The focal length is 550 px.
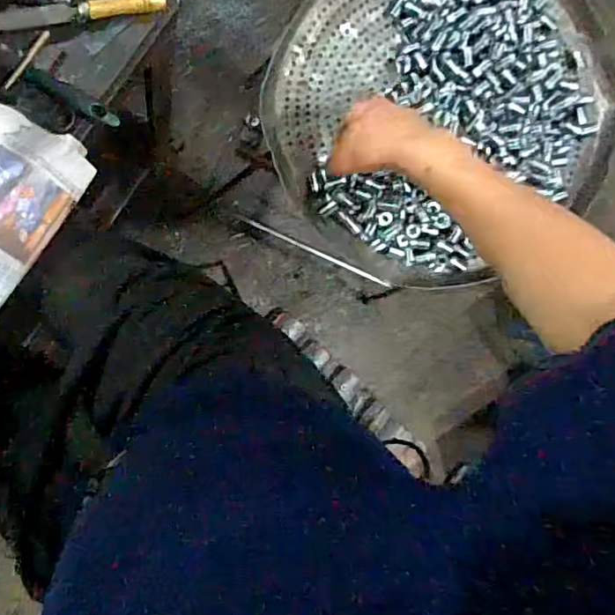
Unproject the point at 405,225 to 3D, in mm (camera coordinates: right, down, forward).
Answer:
(96, -91, 624)

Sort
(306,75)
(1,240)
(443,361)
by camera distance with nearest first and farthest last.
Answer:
(1,240) → (306,75) → (443,361)

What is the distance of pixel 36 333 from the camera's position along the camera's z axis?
1.773 feet

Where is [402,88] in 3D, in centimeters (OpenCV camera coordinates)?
(9.9, -25.1, 64.3)

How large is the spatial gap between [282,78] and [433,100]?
17.1 cm

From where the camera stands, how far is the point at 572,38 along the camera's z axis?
0.682 metres

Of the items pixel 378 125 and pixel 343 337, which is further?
pixel 343 337

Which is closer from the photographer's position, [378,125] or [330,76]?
[378,125]

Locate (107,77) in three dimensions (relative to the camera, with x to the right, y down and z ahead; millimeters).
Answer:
(-203, -234, 510)

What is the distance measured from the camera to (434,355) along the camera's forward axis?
4.342 feet

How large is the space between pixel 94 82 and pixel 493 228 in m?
0.388

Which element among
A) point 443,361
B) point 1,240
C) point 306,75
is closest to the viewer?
point 1,240

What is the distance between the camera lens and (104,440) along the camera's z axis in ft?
1.702

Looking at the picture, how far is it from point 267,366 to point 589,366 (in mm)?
287

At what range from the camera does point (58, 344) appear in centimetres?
53.7

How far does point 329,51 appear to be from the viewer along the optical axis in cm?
62.2

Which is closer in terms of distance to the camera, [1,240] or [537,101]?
[1,240]

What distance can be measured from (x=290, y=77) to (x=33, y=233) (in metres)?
0.331

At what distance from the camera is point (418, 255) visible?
64.2 cm

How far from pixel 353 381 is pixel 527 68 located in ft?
1.325

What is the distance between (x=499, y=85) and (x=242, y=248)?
67.9cm

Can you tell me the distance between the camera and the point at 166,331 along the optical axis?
0.540 metres

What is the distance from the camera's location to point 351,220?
2.041ft
